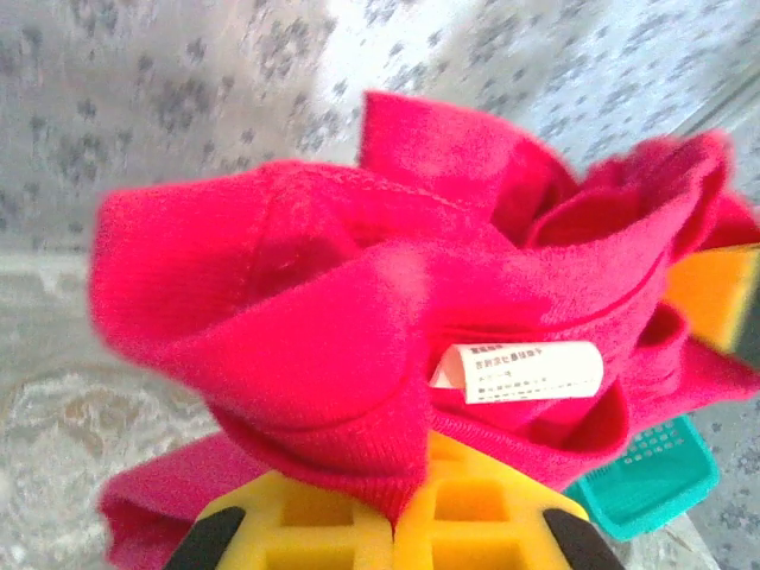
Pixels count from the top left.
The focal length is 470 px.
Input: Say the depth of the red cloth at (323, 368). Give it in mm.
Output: 60 millimeters.
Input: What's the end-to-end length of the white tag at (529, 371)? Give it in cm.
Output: 2.9 centimeters.
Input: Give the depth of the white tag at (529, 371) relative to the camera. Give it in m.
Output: 0.078 meters.
